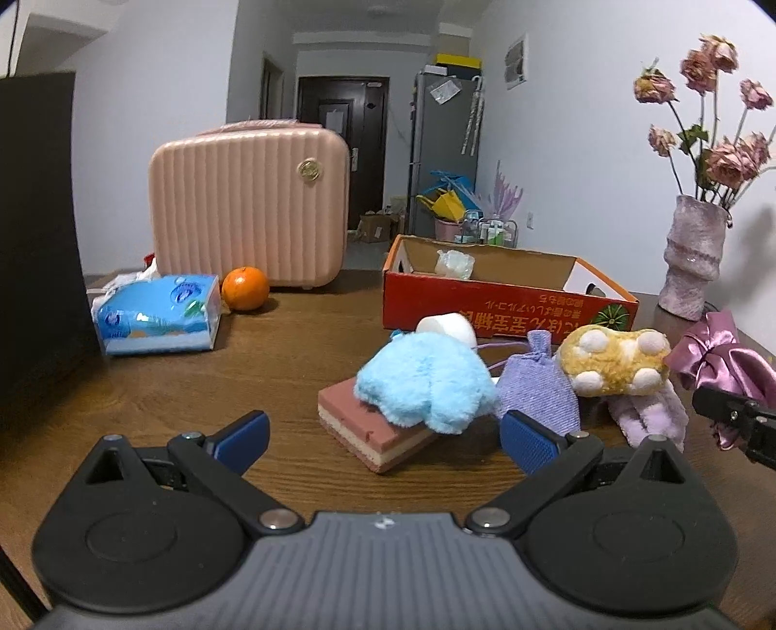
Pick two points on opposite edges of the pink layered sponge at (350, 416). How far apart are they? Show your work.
Physical size ≈ 7.7 cm
Edges: (318, 395), (410, 455)
Size in the image = √((410 - 318)² + (455 - 395)²) = 110 px
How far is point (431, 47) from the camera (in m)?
3.369
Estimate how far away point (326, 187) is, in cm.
45.7
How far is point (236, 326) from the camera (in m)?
0.412
